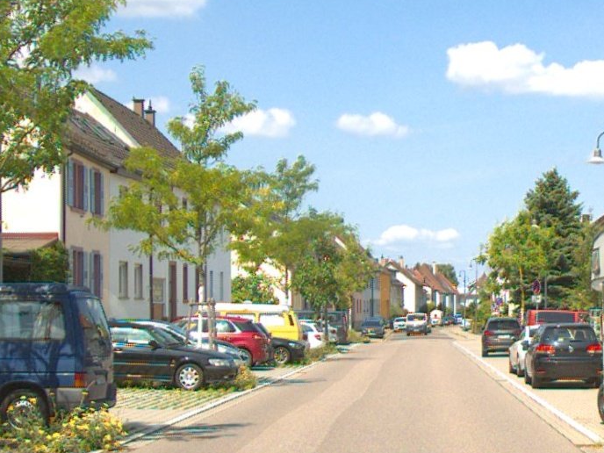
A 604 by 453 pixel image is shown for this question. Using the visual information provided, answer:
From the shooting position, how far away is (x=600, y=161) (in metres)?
44.2

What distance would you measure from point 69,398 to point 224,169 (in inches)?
576

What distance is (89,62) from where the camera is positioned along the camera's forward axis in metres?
19.0

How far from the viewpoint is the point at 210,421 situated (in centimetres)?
2252

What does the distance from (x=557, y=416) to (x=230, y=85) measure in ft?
45.1

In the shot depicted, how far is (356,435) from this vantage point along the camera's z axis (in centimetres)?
1890

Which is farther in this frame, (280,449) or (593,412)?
(593,412)

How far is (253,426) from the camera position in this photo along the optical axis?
21147 mm

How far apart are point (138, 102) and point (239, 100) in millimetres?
45918

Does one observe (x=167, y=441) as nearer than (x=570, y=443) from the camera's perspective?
No

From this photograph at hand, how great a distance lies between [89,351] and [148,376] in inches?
498

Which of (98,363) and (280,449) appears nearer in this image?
(280,449)

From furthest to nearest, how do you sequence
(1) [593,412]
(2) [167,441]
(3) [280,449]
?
(1) [593,412] > (2) [167,441] > (3) [280,449]

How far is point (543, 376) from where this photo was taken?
107ft

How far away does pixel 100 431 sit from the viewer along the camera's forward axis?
1774 centimetres

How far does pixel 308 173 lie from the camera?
5460 cm

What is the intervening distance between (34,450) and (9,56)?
15.0 ft

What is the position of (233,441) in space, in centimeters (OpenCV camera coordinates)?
(-90, 270, 1879)

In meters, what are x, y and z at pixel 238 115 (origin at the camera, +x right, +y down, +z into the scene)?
(-1.47, -2.49, 34.09)

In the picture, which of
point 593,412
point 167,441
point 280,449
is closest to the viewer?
point 280,449

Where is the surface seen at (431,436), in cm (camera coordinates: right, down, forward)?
(173, 267, 1876)

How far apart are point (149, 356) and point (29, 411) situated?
12631mm

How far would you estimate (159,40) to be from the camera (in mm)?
19225
